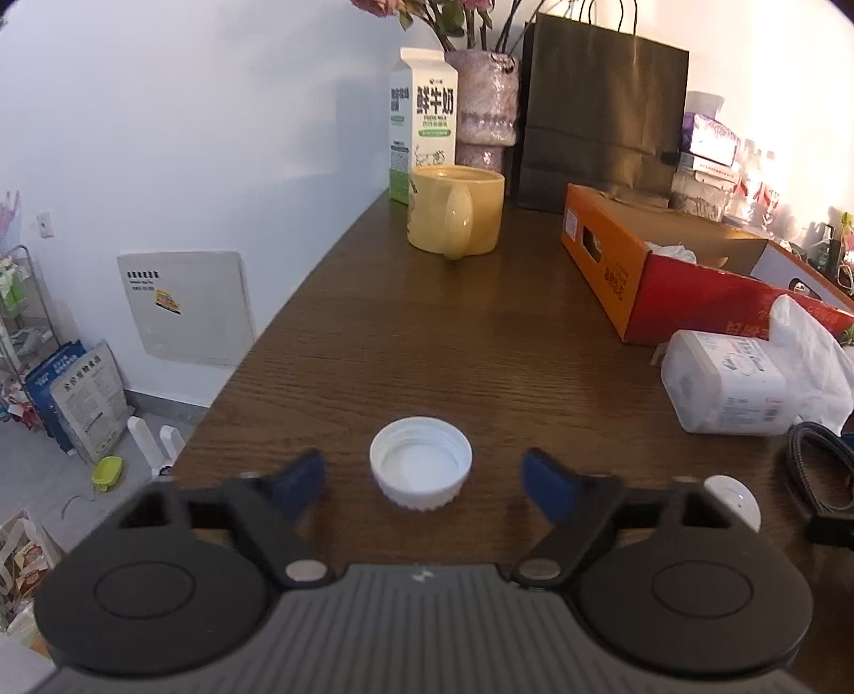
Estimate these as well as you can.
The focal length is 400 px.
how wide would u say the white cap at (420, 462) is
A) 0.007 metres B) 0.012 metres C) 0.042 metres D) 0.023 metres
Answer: C
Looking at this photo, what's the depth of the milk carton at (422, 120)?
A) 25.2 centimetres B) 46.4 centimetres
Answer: B
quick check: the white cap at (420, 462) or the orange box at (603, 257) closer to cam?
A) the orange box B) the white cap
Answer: B
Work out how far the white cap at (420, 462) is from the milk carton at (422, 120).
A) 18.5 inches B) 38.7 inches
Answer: A
